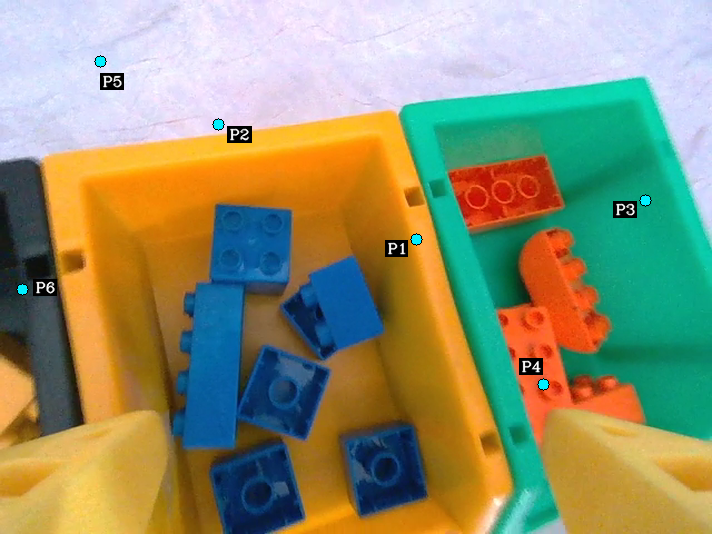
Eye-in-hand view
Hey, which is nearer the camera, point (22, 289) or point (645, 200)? point (22, 289)
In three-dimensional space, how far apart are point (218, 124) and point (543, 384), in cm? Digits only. 20.1
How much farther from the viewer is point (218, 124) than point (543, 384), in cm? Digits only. 4.5
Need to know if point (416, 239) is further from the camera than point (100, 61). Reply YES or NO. NO
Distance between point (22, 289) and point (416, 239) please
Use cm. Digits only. 12.3
